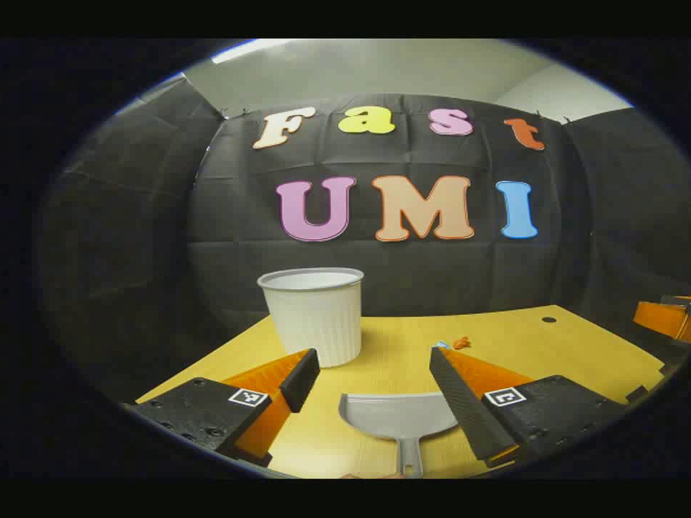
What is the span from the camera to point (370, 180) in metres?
0.602

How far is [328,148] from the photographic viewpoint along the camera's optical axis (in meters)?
0.615

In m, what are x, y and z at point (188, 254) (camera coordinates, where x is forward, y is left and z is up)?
(0.676, 0.555, 0.021)

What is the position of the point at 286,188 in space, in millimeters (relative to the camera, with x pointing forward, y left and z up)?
(632, 176, 234)

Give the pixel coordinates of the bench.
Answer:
[564,345]

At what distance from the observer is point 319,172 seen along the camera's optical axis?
0.622m

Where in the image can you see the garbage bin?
[314,314]

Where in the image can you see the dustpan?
[397, 417]

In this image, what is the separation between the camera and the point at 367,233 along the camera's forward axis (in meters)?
0.607

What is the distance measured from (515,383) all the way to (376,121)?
762 mm

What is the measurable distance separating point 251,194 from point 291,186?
0.452 feet

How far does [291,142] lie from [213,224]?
38.7cm

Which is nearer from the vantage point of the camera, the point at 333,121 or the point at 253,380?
the point at 253,380

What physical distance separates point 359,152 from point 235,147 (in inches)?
17.60

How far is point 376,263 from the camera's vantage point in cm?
60.6

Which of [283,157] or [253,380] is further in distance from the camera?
[283,157]

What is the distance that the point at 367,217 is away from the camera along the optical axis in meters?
0.606

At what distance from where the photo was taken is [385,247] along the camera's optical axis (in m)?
0.602

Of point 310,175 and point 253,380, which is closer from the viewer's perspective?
point 253,380

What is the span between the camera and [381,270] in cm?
60.5
